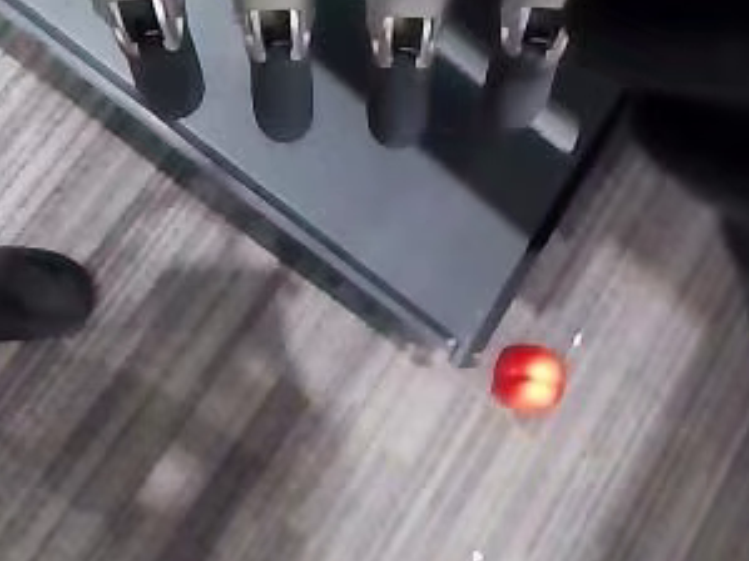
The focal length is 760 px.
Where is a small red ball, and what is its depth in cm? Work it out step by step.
Pixel: (527, 376)
Edge pixels: (491, 374), (565, 384)
Apparent size = √((565 − 491)² + (384 − 374)²) = 75 px
Real size ≈ 6.1 cm
Depth = focal length × real size ÷ apparent size = 760 × 6.1 ÷ 75 = 61.8 cm
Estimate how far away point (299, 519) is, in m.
0.61
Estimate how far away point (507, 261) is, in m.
0.52
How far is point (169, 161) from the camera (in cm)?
57.7
